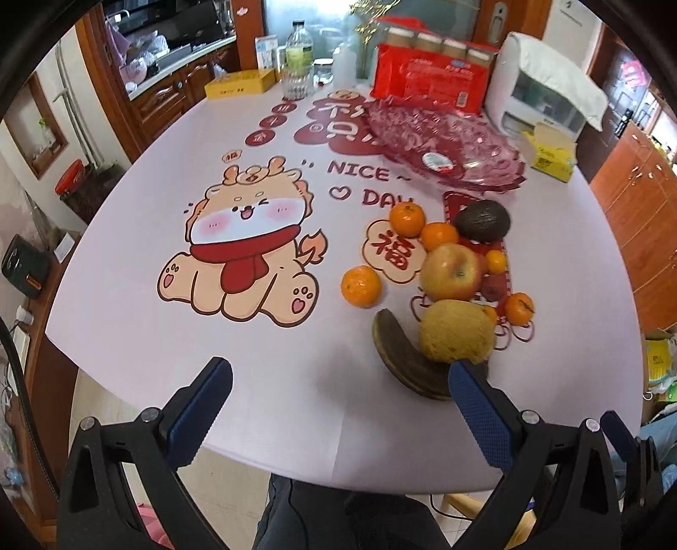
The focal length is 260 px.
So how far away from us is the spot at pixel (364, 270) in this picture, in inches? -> about 9.9 in
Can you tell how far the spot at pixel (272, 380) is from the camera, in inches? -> about 9.2 in
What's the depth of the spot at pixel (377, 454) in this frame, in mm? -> about 204 mm
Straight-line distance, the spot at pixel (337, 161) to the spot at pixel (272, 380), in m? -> about 0.325 m
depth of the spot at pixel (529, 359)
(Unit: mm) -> about 242 mm
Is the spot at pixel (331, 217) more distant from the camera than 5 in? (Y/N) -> Y
